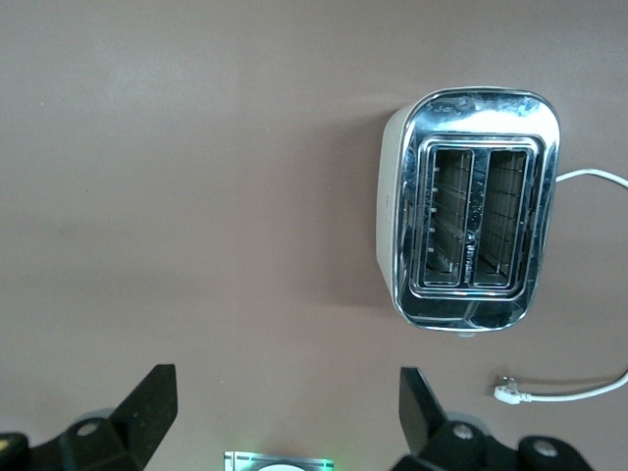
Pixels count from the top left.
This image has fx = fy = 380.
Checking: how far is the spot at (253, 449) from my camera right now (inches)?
26.2 inches
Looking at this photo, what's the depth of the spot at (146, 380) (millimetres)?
135 millimetres
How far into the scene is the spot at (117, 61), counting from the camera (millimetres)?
526 millimetres
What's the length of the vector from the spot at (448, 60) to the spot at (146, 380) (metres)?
0.535 metres
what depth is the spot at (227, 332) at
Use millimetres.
614 millimetres
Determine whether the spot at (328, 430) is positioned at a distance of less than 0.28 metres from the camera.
No
